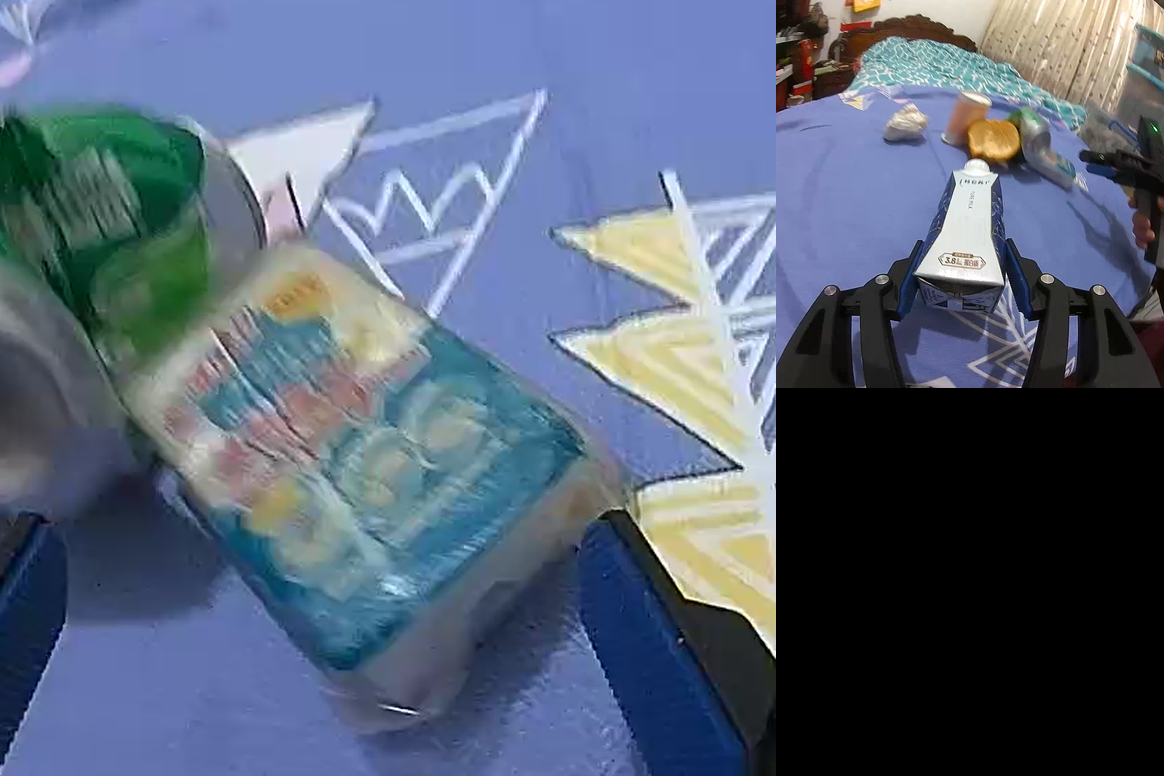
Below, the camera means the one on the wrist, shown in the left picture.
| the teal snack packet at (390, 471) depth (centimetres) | 15.4 |
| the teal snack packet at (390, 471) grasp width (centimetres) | 6.2 |
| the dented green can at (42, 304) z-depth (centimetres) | 17.6 |
